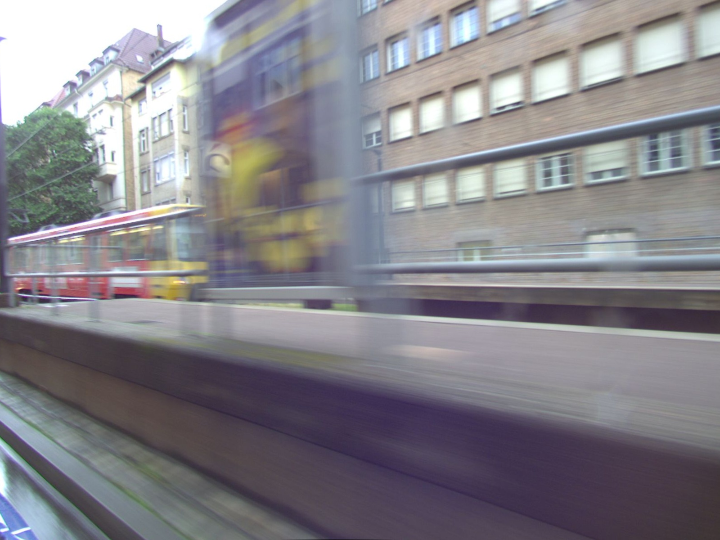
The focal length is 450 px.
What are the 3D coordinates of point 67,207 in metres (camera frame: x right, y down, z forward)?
(-24.61, -5.15, 36.74)

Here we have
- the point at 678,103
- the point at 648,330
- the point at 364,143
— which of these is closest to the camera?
the point at 678,103

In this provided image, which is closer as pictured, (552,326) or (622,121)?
(622,121)

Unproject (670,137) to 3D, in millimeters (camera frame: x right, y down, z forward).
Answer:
(969, -403, 1446)

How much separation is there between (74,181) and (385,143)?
4374 cm

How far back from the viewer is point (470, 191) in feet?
6.00

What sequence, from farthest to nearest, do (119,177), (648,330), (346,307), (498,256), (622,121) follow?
1. (119,177)
2. (346,307)
3. (648,330)
4. (498,256)
5. (622,121)

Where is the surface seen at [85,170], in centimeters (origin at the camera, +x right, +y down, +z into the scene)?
(-2383, -842, 3791)

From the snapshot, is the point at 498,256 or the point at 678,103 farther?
the point at 498,256

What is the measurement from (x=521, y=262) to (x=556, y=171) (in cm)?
34

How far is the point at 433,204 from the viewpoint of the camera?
1999 mm

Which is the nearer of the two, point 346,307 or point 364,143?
point 364,143

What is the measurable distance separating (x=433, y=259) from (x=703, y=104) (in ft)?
3.27

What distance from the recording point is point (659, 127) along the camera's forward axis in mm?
1411

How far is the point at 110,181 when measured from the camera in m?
41.9

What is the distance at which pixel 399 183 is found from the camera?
2009 millimetres

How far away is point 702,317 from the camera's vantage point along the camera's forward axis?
8249mm

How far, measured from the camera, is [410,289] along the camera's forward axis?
2.02 meters

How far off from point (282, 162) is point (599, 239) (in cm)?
155

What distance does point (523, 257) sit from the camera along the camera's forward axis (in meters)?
1.70

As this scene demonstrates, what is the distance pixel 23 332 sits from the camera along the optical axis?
5.06 meters

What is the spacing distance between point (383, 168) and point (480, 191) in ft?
1.48

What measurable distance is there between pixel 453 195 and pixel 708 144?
2.63ft
